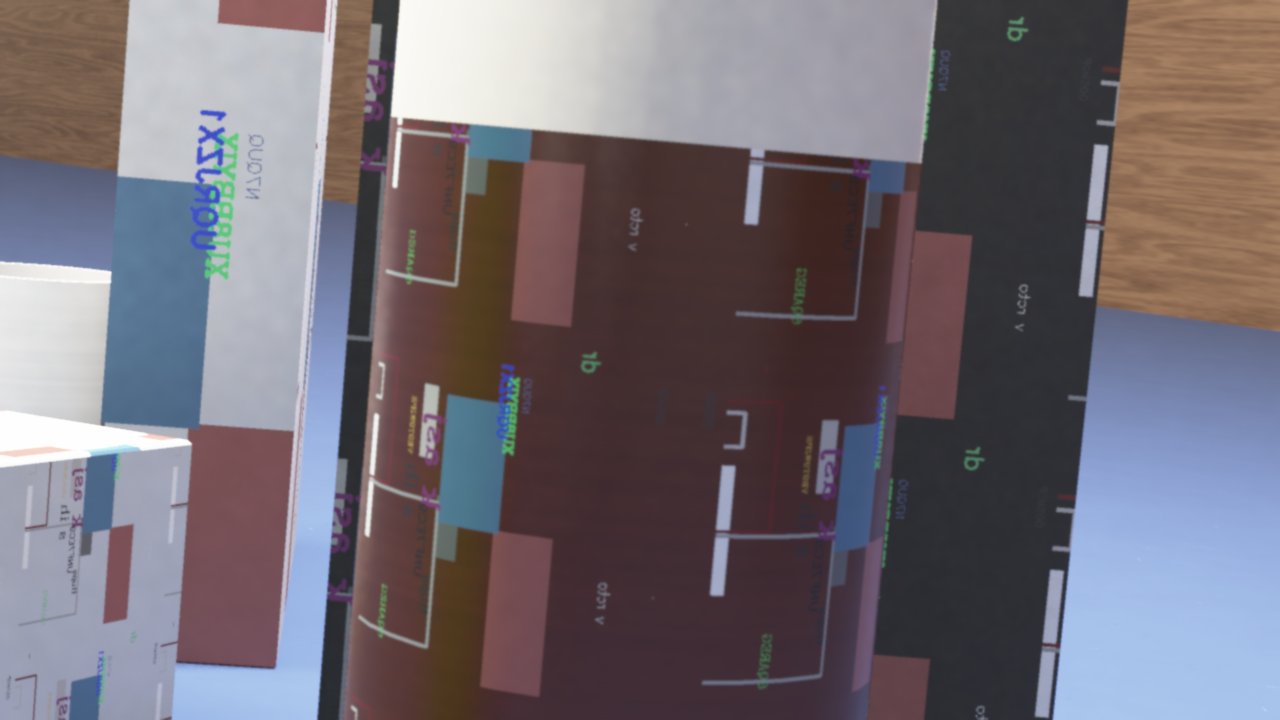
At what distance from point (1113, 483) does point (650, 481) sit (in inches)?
36.89

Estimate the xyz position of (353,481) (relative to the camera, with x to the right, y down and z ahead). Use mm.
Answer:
(-60, 25, 528)

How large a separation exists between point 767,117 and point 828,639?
8.4 cm

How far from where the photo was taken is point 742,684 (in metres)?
0.39

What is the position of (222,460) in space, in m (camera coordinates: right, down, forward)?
(-0.114, 0.027, 0.688)

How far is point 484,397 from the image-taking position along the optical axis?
38.5 cm

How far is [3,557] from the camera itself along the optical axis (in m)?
0.56

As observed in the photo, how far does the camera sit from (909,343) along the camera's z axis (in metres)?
0.53

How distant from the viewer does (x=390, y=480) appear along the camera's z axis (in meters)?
0.40

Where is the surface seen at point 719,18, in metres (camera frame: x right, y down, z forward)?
(0.012, -0.051, 0.374)

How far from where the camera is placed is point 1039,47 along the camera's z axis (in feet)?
1.73

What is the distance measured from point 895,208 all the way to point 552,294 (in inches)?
2.31

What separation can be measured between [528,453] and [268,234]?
31.7cm

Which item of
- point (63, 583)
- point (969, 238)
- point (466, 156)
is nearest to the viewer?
point (466, 156)

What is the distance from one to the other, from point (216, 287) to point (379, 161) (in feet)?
0.57

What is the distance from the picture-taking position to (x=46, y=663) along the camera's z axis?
0.58 metres

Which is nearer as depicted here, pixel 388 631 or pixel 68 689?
pixel 388 631

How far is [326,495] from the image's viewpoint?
1.01m

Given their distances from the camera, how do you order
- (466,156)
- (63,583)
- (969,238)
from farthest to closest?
(63,583)
(969,238)
(466,156)

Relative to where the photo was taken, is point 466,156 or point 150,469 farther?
point 150,469

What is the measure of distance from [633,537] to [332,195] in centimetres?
384.2

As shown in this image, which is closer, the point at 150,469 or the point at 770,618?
the point at 770,618

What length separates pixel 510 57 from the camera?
0.38 metres
